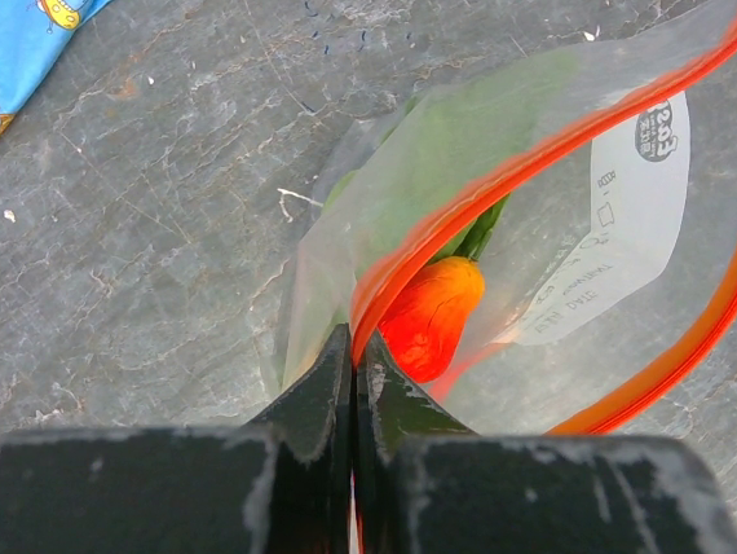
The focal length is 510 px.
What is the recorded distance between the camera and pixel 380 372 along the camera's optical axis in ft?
0.347

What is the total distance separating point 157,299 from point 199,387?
2.78 inches

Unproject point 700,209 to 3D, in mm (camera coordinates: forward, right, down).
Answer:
(348, 230, -47)

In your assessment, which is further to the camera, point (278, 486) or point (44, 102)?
point (44, 102)

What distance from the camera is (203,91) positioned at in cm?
35.6

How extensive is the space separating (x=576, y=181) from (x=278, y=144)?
210mm

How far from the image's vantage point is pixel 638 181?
1.132ft

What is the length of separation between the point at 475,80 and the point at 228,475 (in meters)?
0.360

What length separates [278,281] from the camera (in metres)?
0.359

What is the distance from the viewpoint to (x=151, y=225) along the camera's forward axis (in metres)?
0.360

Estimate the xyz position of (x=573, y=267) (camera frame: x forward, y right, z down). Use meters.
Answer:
(0.351, 0.142, -0.007)

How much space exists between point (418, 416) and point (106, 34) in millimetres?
391

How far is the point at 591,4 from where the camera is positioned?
34.5 centimetres

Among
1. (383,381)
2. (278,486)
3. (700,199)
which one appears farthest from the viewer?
(700,199)

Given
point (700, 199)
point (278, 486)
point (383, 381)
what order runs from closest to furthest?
1. point (278, 486)
2. point (383, 381)
3. point (700, 199)

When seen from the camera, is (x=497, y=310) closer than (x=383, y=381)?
No

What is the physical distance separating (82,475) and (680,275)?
15.59 inches

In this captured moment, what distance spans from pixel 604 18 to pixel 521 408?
277 millimetres

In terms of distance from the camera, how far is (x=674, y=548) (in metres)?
0.029

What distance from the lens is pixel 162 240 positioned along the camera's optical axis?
1.182 feet

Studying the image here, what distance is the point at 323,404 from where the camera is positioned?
89 mm

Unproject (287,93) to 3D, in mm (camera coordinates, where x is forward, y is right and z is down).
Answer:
(354, -57, -130)
